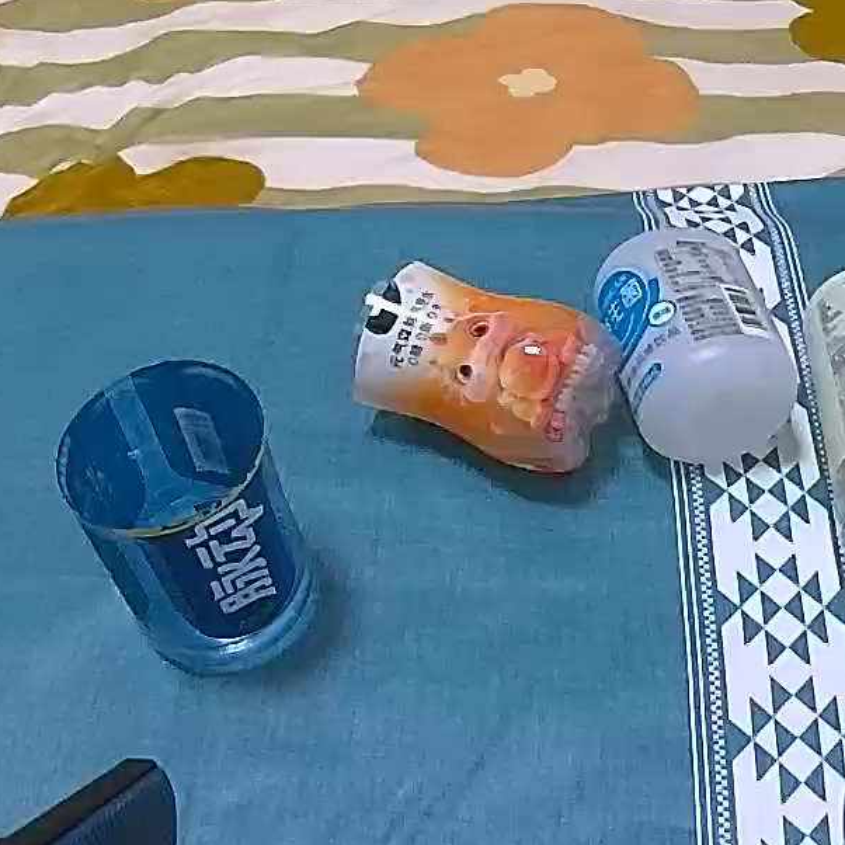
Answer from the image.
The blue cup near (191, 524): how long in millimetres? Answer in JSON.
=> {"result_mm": 104}
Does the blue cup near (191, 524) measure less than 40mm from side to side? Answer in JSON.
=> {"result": false}
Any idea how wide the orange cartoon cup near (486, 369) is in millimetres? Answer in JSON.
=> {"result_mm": 54}
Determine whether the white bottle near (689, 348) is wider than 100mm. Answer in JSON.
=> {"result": false}
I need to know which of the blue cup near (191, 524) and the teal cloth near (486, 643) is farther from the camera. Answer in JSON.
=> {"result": "teal cloth"}
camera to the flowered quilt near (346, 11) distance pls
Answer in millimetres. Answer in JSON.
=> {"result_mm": 955}
